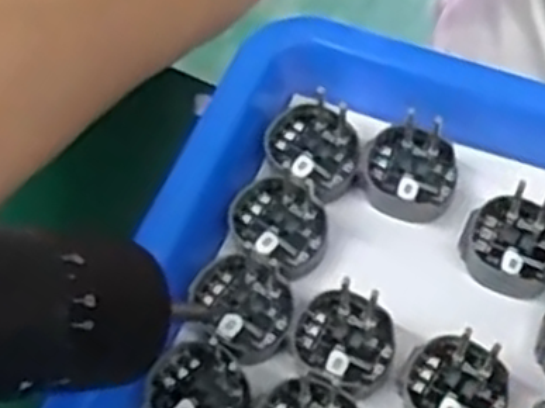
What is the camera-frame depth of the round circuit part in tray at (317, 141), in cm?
29.0
